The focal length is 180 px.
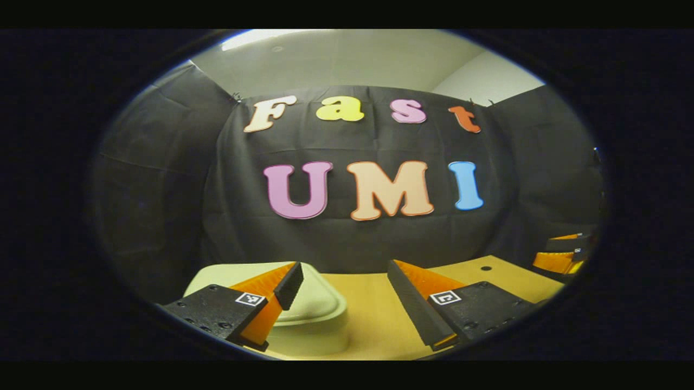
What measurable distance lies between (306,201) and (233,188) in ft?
1.337

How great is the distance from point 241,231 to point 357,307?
678 millimetres

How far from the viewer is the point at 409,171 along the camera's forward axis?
0.671 meters

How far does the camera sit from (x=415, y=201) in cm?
66.9

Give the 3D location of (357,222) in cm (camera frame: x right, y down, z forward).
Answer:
(4.1, 11.7, 69.4)

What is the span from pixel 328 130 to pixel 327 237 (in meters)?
0.547

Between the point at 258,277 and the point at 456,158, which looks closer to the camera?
the point at 258,277

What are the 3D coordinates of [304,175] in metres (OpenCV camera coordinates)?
(-0.178, -0.103, 0.700)

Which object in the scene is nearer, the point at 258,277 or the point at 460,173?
the point at 258,277

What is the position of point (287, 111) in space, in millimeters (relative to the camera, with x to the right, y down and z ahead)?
(-320, -521, 763)

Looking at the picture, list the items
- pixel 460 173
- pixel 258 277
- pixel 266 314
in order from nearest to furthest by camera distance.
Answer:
pixel 266 314 → pixel 258 277 → pixel 460 173

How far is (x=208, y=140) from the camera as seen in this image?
0.627 m

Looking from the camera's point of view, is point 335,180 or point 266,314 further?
point 335,180

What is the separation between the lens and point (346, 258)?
0.718m

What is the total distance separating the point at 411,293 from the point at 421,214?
0.645m

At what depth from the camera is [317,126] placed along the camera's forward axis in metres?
0.738

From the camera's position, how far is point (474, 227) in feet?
2.155

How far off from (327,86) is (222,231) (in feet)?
3.585

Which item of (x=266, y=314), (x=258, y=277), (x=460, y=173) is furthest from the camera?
(x=460, y=173)

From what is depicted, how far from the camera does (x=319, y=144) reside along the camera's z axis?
71.6 cm

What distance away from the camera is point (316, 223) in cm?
70.6

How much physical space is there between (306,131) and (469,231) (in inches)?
37.84

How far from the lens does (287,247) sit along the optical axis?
732 mm
